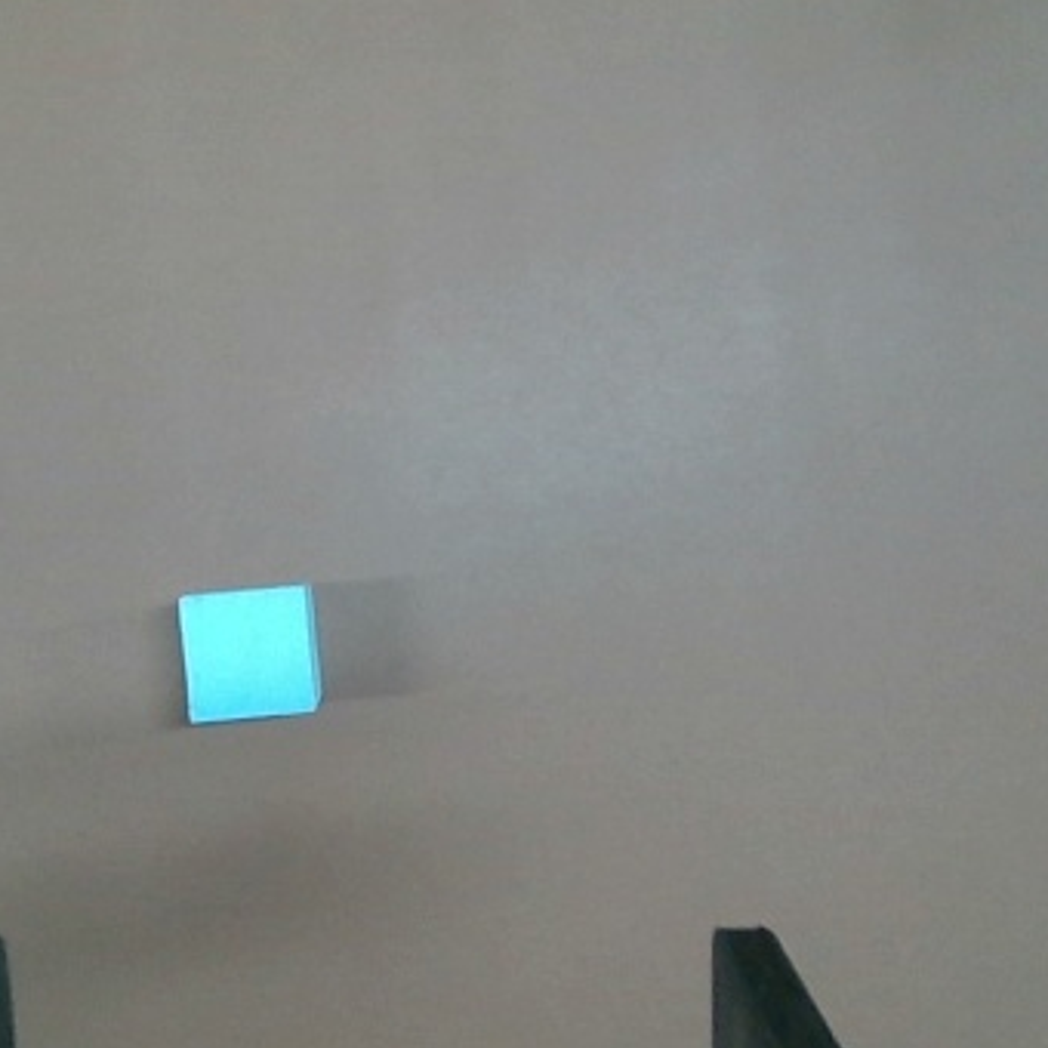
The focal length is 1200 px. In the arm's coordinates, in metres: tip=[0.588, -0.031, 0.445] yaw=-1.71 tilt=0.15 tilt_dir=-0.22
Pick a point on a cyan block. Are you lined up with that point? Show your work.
Cyan block: pixel (248, 639)
Going straight down, the gripper lands at: (407, 655)
Gap right in the picture ≈ -0.073 m
Gap up in the picture ≈ 0.014 m
Picture right, in the arm's axes = (cos(yaw), sin(yaw)) = (cos(-1.71), sin(-1.71)) = (-0.139, -0.990)
Picture up, in the arm's axes = (-sin(yaw), cos(yaw)) = (0.990, -0.139)
Move = gap right × picture right + gap up × picture up = -0.073 × (-0.139, -0.990) + 0.014 × (0.990, -0.139) = (0.024, 0.070) m
New position = tip + move = (0.588, -0.031) + (0.024, 0.070) = (0.612, 0.039) m
Distance to move = √(0.024² + 0.070²) = 0.074 m
Lined up (within 0.02 m)? 0.074 ≥ 0.02, so no
